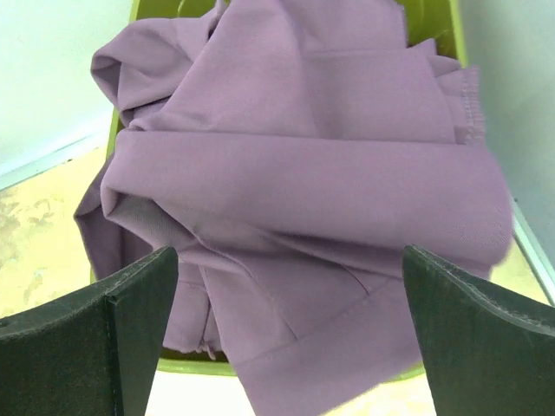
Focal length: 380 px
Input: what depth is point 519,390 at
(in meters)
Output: 0.070 m or so.
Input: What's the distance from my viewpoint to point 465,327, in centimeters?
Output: Depth: 9.3 cm.
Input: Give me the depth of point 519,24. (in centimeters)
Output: About 32.3 cm from the camera.
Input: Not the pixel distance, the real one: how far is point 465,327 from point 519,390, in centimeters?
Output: My estimate is 2.4 cm.
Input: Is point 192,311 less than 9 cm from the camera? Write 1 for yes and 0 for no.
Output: 0
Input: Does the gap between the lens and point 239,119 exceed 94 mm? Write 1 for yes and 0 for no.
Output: 1
